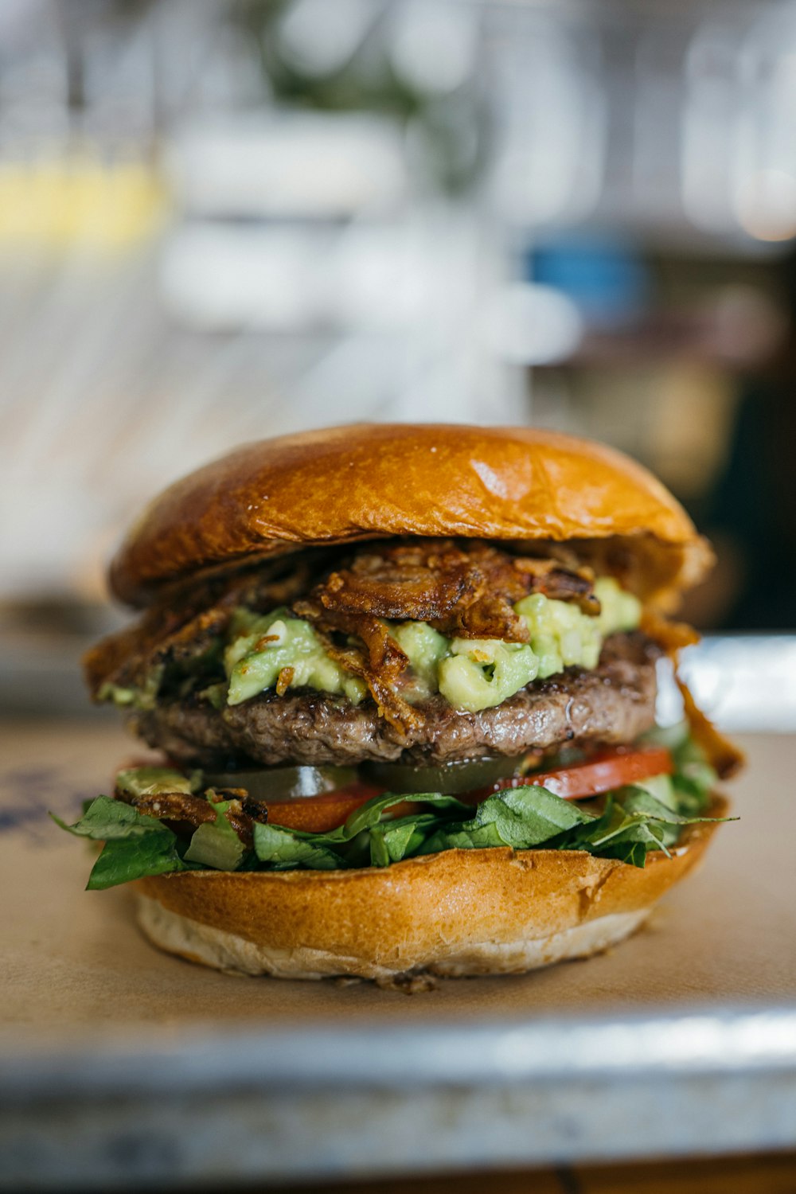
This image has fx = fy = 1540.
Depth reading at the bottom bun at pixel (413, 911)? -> Approx. 273 mm.
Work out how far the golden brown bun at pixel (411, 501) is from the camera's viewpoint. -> Approx. 279 mm.
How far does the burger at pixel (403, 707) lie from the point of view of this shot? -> Approx. 277 mm.
